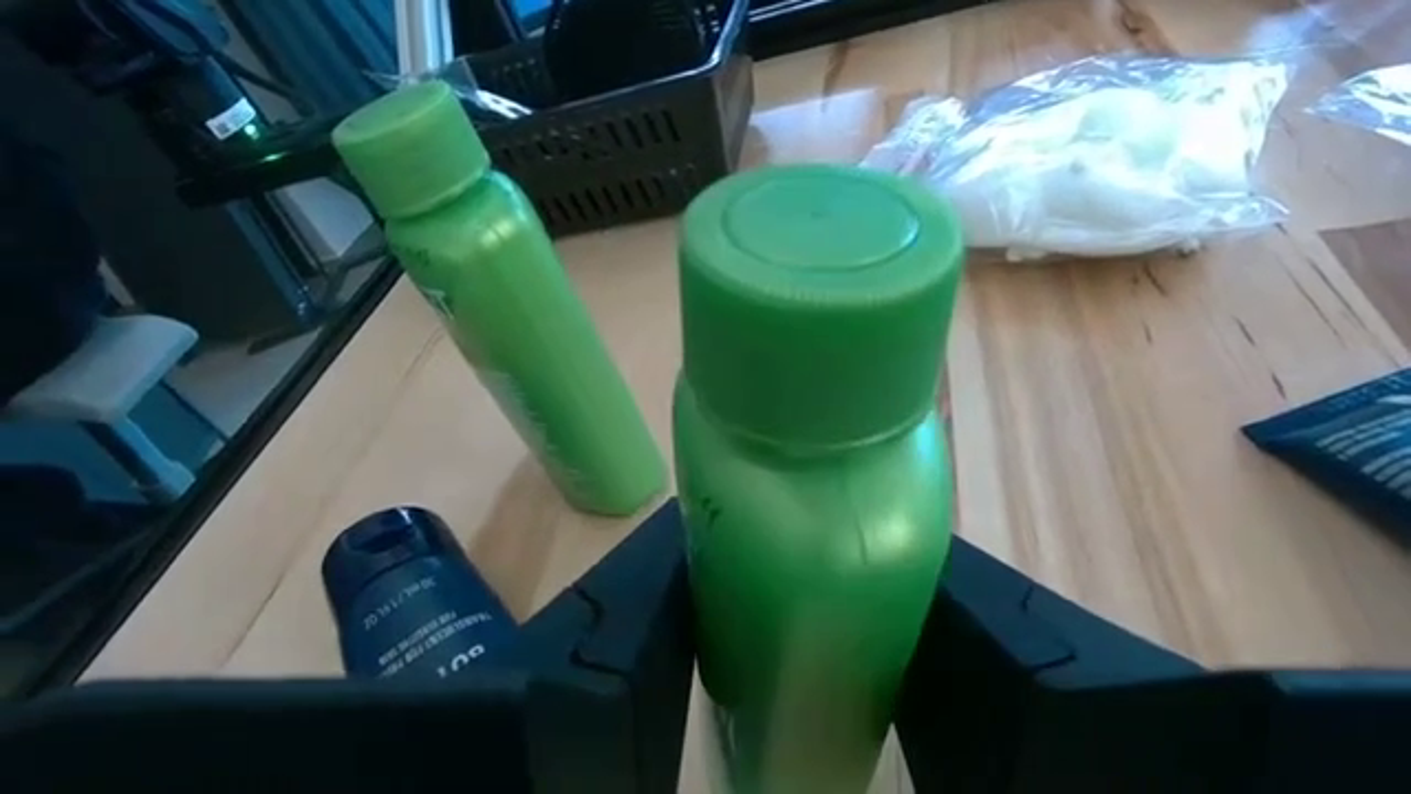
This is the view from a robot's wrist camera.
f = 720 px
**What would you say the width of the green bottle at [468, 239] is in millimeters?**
Roughly 25 mm.

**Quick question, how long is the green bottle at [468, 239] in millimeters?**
Roughly 98 mm.

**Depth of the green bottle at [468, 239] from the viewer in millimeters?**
Roughly 126 mm.

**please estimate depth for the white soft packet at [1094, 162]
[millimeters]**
Roughly 174 mm.

